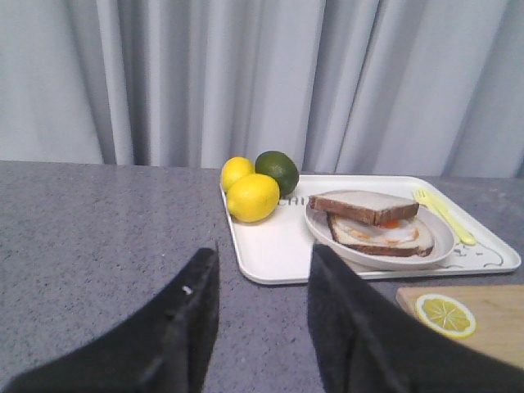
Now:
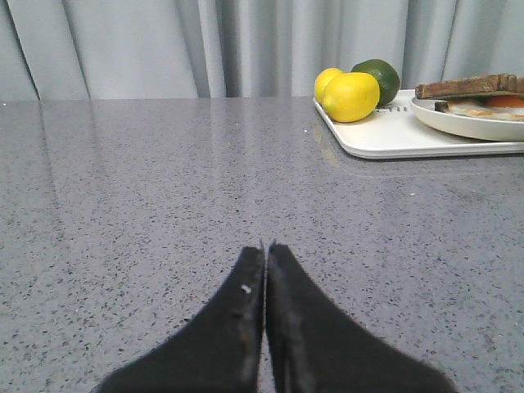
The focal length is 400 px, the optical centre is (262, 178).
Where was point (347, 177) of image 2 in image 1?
[239, 315]
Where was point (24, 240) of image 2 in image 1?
out of view
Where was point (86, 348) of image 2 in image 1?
out of view
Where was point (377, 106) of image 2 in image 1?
[278, 196]
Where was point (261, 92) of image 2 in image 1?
[170, 159]
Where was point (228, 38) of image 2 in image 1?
[139, 106]
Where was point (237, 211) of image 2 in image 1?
hidden
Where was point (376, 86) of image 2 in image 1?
[276, 191]
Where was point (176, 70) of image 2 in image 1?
[80, 136]
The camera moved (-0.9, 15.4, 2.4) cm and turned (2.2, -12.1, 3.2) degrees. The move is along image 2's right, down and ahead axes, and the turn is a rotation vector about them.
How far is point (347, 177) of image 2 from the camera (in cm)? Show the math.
Same point in image 1: (239, 315)
Lens distortion: small
Without the rotation = (239, 315) rotated by (-2.2, 12.1, -3.2) degrees = (333, 333)
Disparity in y = 333 - 177 = 156 px
Pixels from centre = 333 - 178 = 155 px
Depth = (focal length * move down - pixels from centre * move ahead) / disparity = (400 * 15.4 - 155 * 2.4) / 156 = (6160 - 372) / 156 = 5788 / 156 = 37.1 cm
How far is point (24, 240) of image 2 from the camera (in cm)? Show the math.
Same point in image 1: out of view, so can't triangulate
Depth by eye ~ 29.3 cm
